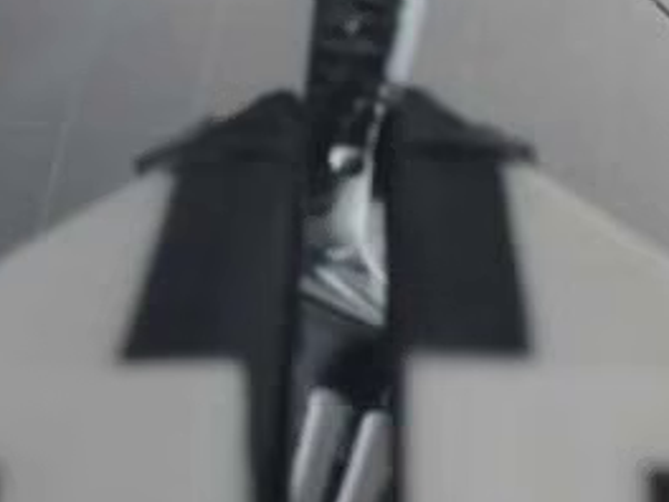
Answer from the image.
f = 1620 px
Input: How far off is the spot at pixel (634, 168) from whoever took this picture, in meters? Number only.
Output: 0.580
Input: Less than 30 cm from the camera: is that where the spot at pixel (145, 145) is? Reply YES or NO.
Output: NO
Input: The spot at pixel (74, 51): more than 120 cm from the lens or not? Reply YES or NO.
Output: NO
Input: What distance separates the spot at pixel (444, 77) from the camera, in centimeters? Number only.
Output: 60.4
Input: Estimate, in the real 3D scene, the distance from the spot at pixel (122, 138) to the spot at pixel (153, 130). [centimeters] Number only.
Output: 1.2
